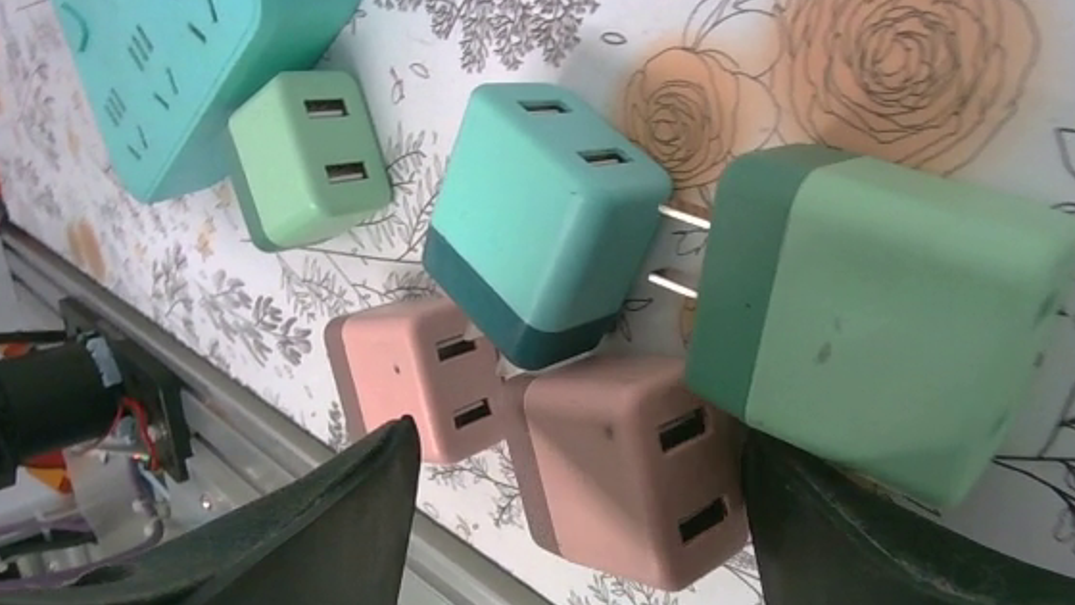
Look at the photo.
Query: If the pink plug @ (404, 358) and the green plug @ (882, 298) swapped places, would the pink plug @ (404, 358) look smaller to the camera afterward?
Result: No
Query: Suppose a cable pulls the green plug @ (882, 298) and the pink plug @ (404, 358) toward the lens at the same speed. Does the green plug @ (882, 298) arrive first?
Result: Yes
Query: Suppose the camera faces due south. Is the pink plug @ (404, 358) on the west or east side of the green plug @ (882, 298)?
Result: East
Query: Measuring horizontal pixel position from the image's left edge, is the green plug @ (882, 298) farther from that edge than the pink plug @ (404, 358)?
Result: Yes
